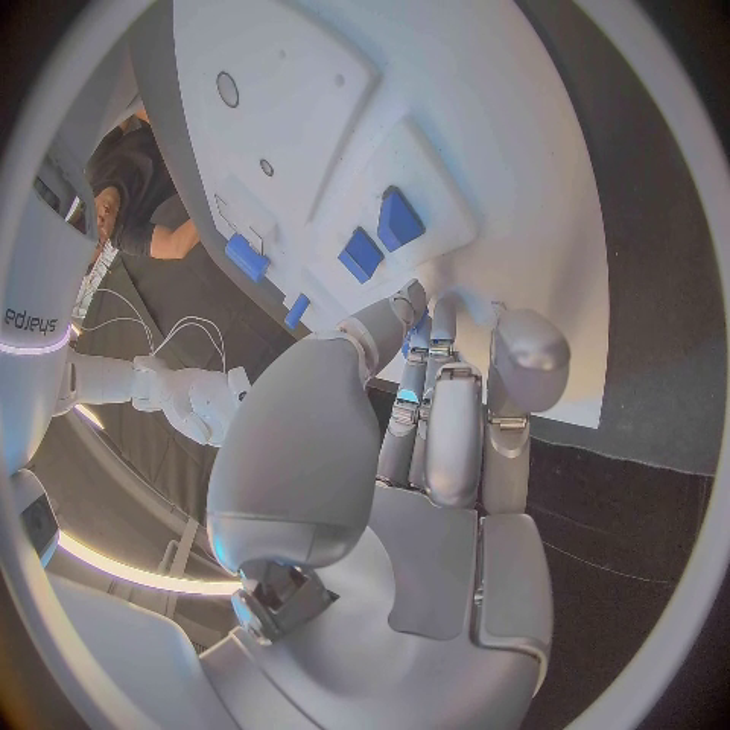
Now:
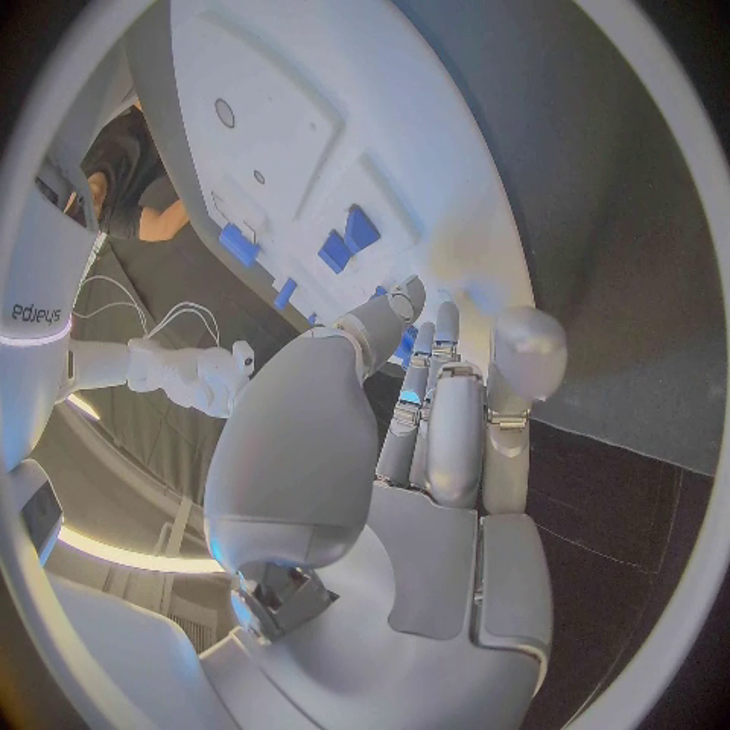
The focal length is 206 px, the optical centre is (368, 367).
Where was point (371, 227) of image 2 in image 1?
[414, 217]
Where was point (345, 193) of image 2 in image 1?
[379, 173]
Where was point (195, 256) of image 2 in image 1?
[206, 275]
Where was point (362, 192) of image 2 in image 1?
[404, 168]
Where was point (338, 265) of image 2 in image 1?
[365, 272]
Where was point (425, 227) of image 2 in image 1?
[485, 218]
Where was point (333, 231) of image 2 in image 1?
[359, 229]
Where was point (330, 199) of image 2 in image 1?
[357, 184]
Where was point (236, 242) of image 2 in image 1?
[243, 254]
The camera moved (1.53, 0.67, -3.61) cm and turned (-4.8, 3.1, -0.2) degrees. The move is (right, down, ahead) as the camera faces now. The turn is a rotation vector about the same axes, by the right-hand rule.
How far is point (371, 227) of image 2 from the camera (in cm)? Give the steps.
Same point in image 1: (414, 217)
Lens distortion: too large to triangulate
Depth ≈ 11.9 cm
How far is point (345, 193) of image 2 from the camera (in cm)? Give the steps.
Same point in image 1: (379, 173)
Lens distortion: too large to triangulate
Depth ≈ 10.9 cm
